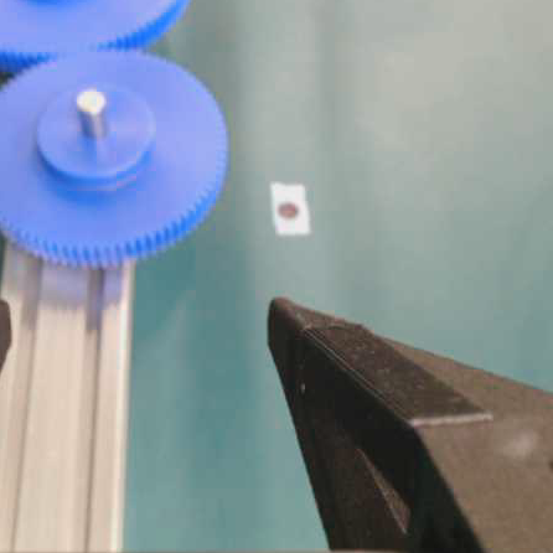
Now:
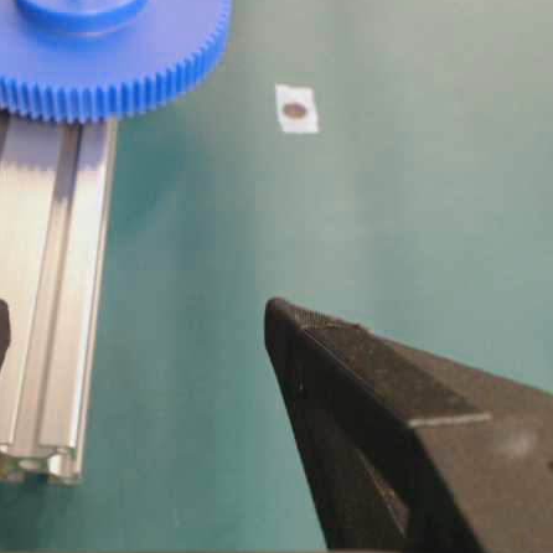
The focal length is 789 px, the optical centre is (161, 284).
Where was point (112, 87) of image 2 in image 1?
[127, 240]
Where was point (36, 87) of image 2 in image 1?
[64, 246]
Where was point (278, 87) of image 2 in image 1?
[273, 185]
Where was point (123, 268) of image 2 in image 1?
[145, 378]
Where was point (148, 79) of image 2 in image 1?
[157, 232]
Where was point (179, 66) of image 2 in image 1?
[182, 216]
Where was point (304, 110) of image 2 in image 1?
[296, 210]
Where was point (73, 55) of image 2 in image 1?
[94, 210]
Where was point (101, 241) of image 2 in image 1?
[126, 363]
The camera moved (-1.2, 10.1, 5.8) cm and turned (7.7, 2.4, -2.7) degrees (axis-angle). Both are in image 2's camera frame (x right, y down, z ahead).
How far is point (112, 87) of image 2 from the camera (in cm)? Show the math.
In image 1: (127, 240)
Lens distortion: small
Corrected for the turn = (127, 240) rotated by (-7.7, -2.4, 2.7) degrees = (93, 344)
Disparity in y = 344 - 87 = 257 px
Pixels from centre = 344 - 284 = 60 px
Depth = (focal length * move down - pixels from centre * move ahead) / disparity = (789 * 10.1 - 60 * 5.8) / 257 = (7968.9 - 348) / 257 = 7620.9 / 257 = 29.7 cm
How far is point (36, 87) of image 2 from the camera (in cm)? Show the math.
In image 1: (64, 246)
Lens distortion: small
Corrected for the turn = (64, 246) rotated by (-7.7, -2.4, 2.7) degrees = (29, 347)
Disparity in y = 347 - 87 = 260 px
Pixels from centre = 347 - 284 = 63 px
Depth = (focal length * move down - pixels from centre * move ahead) / disparity = (789 * 10.1 - 63 * 5.8) / 260 = (7968.9 - 365.4) / 260 = 7603.5 / 260 = 29.2 cm
